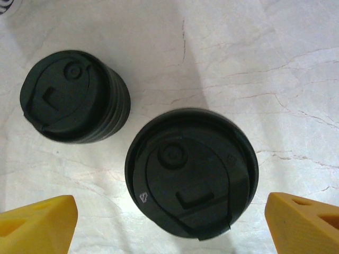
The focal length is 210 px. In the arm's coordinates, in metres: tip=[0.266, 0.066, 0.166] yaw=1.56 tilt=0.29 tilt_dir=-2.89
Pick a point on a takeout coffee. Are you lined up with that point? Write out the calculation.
Takeout coffee: pixel (191, 171)
Going straight down, the gripper lands at: (174, 174)
Offset right in the image ~ 0.010 m
Offset up in the image ~ 0.002 m
Image right, in the arm's axes = (cos(yaw), sin(yaw)) = (cos(1.56), sin(1.56)) = (0.011, 1.000)
Image up, in the arm's axes = (-sin(yaw), cos(yaw)) = (-1.000, 0.011)
Move = offset right * image right + offset up * image up = 0.010 * (0.011, 1.000) + 0.002 * (-1.000, 0.011) = (-0.002, 0.010) m
Goal = tip + move = (0.266, 0.066) + (-0.002, 0.010) = (0.264, 0.076) m
Length of the move = sqrt((-0.002)**2 + 0.010**2) = 0.010 m
Lined up (within 0.02 m)? 0.010 < 0.02, so yes
